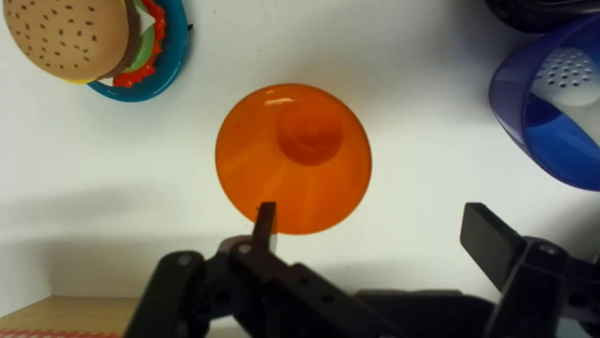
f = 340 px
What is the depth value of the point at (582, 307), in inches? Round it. 4 inches
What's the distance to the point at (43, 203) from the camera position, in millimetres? 298 millimetres
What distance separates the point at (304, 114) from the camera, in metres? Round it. 0.23 metres
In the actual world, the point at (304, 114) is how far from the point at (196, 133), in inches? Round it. 3 inches
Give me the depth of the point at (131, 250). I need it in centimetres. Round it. 30 centimetres
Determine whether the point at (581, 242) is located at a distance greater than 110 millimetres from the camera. yep
